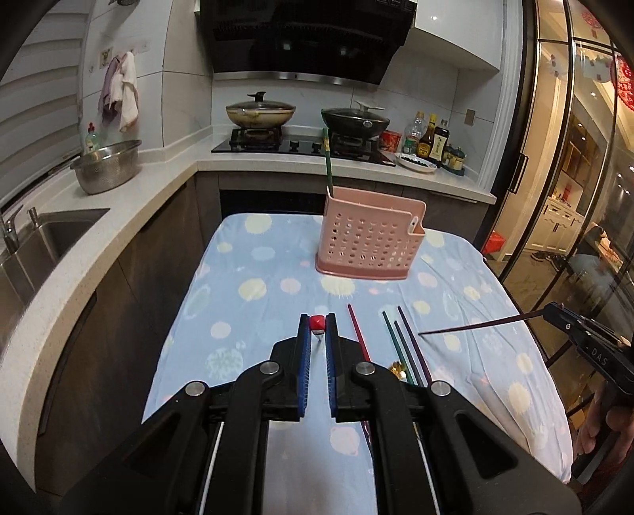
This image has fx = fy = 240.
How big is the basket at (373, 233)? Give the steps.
Actual size ≈ 16.0 cm
Opposite edges: (364, 278), (379, 193)
Apparent size = sqrt((379 - 364)^2 + (278 - 193)^2) = 86 px
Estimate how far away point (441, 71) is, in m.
1.027
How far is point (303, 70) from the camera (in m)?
0.987
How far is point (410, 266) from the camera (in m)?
0.502
